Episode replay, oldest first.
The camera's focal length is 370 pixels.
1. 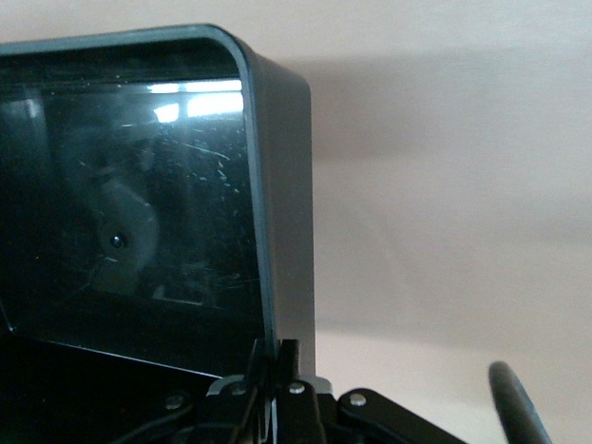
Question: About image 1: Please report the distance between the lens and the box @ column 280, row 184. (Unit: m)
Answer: 0.133 meters.

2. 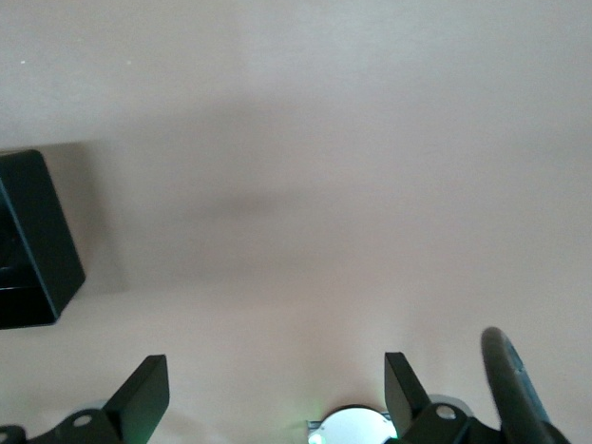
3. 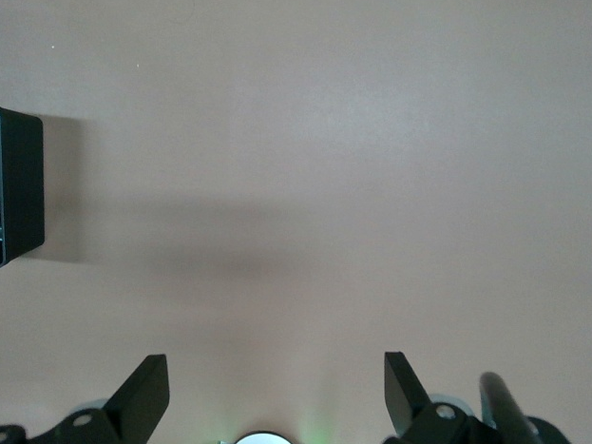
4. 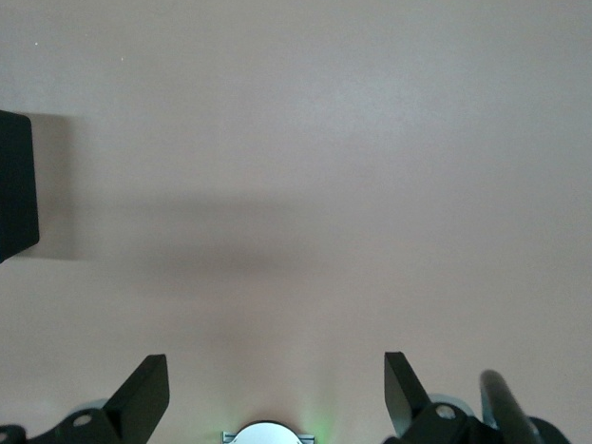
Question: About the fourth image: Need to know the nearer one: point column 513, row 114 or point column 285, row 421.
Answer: Point column 513, row 114.

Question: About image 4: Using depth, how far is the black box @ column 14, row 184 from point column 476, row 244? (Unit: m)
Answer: 0.771 meters.

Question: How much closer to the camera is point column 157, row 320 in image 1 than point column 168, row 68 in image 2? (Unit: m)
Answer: 0.221 meters.

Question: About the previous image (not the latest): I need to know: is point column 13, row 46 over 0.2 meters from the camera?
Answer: Yes.

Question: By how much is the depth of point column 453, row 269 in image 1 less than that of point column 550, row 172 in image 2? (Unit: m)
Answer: 0.224 meters.

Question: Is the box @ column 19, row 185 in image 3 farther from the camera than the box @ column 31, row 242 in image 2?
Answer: Yes.

